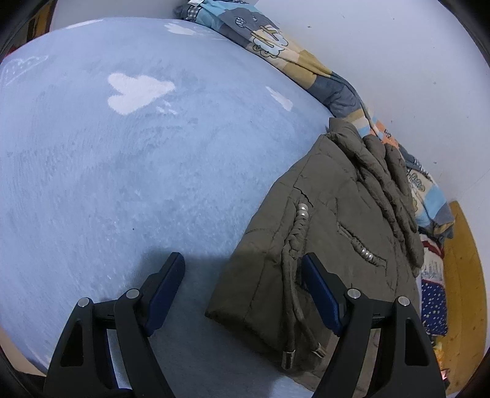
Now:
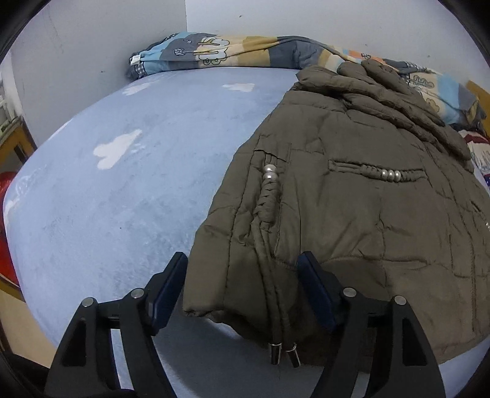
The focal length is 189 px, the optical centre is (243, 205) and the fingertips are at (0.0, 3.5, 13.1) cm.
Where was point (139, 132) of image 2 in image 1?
[173, 88]
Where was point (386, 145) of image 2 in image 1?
[373, 230]
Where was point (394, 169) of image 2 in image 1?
[370, 251]
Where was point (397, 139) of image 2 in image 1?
[381, 228]
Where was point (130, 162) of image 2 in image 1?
[153, 124]
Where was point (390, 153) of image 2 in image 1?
[373, 237]
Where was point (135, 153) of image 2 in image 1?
[162, 115]
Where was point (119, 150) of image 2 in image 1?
[143, 97]
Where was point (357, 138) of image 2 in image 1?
[359, 213]
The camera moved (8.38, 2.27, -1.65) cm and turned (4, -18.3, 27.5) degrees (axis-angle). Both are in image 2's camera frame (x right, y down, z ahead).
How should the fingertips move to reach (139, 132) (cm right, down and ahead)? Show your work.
Match in image 1: (173, 88)
Lens distortion: significant, but it mostly cancels in the depth
Without the rotation = (173, 88) rotated by (-4, 18.3, -27.5) degrees = (199, 141)
Shift in x = 199 − 139 = 60 px
Pixels from centre = 199 − 243 = -44 px
Depth = (focal length × move right − pixels from centre × move ahead) / shift = (189 × 8.38 − (-44) × (-1.65)) / 60 = (1583.82 − 72.6) / 60 = 1511.22 / 60 = 25.2 cm
Right of the camera ≈ -16.6 cm
Down from the camera ≈ -11.7 cm
From the fingertips = (right, down, depth) − fingertips = (-16.6, -11.7, 25.2) − (0.0, 3.5, 13.1) = (-16.6, -15.2, 12.1) cm
If I closed now, would that point be between the fingertips? no
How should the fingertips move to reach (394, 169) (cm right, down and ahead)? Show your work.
Match in image 1: (370, 251)
Lens distortion: too large to triangulate
Depth ≈ 14.5 cm
Right of the camera ≈ 15.4 cm
Down from the camera ≈ -3.7 cm
From the fingertips = (right, down, depth) − fingertips = (15.4, -3.7, 14.5) − (0.0, 3.5, 13.1) = (15.4, -7.2, 1.4) cm
If I closed now, would that point be between the fingertips? no
